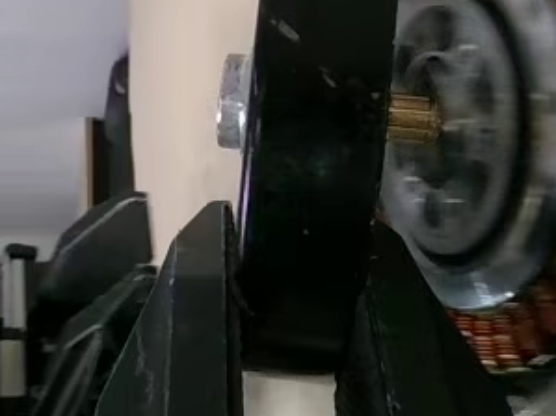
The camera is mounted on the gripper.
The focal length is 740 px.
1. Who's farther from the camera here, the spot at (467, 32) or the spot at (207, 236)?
The spot at (467, 32).
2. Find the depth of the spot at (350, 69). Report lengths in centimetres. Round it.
7 cm.
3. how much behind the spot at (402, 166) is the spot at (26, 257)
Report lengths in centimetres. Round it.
14 cm.
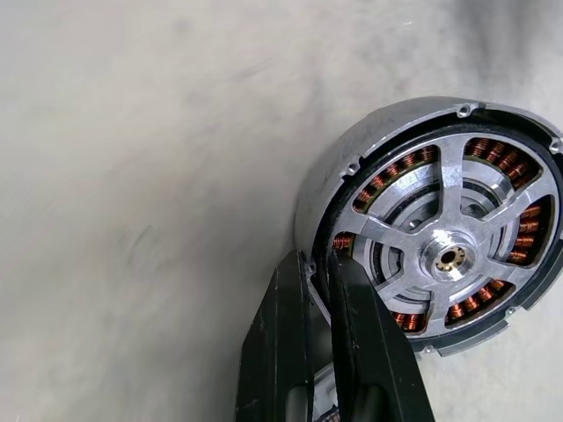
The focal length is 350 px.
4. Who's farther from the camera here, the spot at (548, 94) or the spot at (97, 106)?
The spot at (548, 94).
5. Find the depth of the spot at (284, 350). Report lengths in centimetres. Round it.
6 cm.
